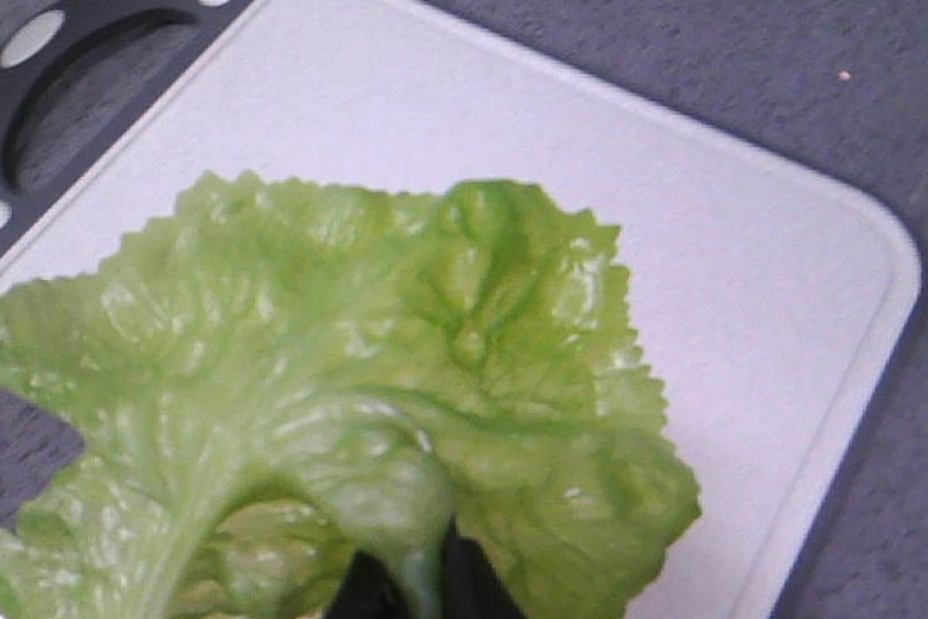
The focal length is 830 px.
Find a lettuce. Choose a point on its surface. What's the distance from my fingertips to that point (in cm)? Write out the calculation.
Where the fingertips would meet: at (426, 609), depth ~ 11.7 cm
Lettuce: at (302, 375), depth ~ 12.6 cm
Forward = object depth - fingertip depth = 12.6 - 11.7 = 0.9 cm
Right of the fingertips ~ -1.9 cm
Down from the fingertips ~ -3.3 cm
Straight-line distance = sqrt(forward**2 + right**2 + down**2) = sqrt(0.9**2 + (-1.9)**2 + (-3.3)**2) = 3.9 cm
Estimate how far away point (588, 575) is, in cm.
12.7
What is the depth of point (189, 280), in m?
0.14
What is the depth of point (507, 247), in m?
0.14
